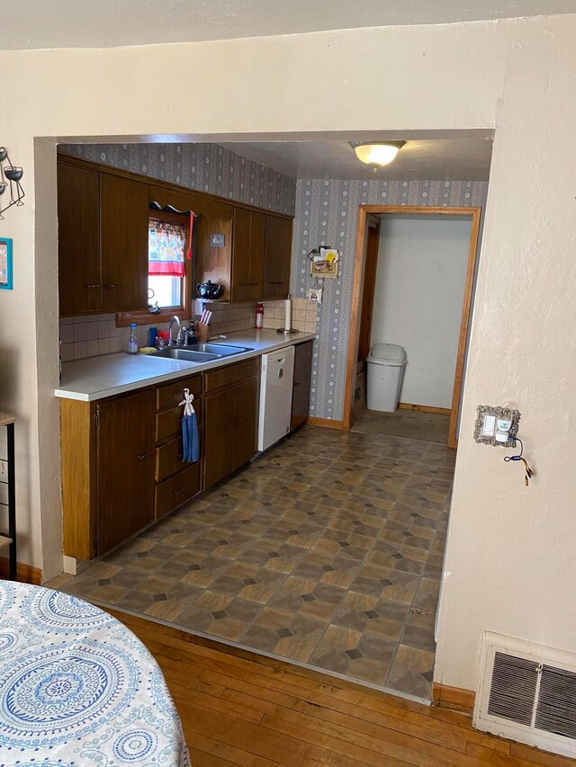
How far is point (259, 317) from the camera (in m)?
5.809
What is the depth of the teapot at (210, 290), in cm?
452.7
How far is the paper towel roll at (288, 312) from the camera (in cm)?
573.0
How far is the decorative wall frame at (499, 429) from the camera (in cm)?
197.5
